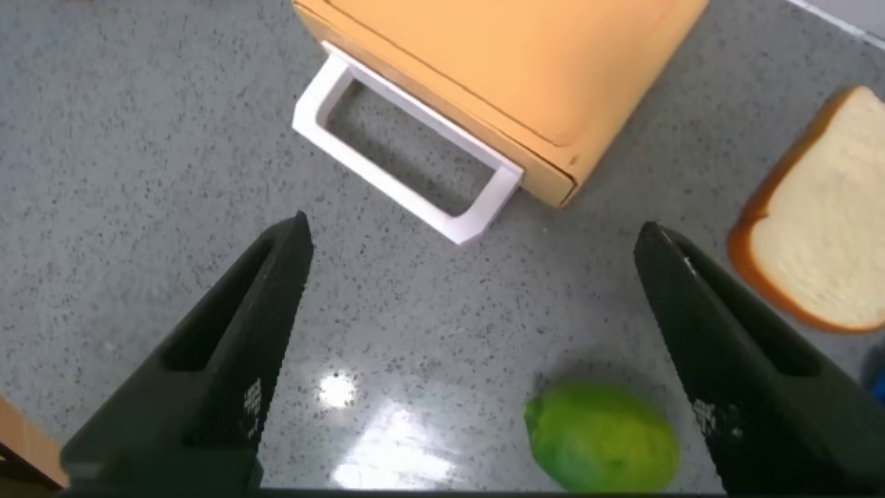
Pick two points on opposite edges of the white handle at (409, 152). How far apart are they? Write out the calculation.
Actual span ≈ 14.5 cm
Edge pixels: (310, 85), (498, 212)
Apparent span = √((498 - 310)² + (212 - 85)²) = 227 px
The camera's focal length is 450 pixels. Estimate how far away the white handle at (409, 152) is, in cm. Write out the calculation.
Distance from the camera = focal length · actual span / apparent span = 450 · 14.5 / 227 = 28.7 cm
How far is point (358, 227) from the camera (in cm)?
31.9
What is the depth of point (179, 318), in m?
0.328
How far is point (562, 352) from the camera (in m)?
0.295
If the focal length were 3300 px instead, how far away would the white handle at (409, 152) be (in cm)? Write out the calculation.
Distance from the camera = focal length · actual span / apparent span = 3300 · 14.5 / 227 = 210.8 cm
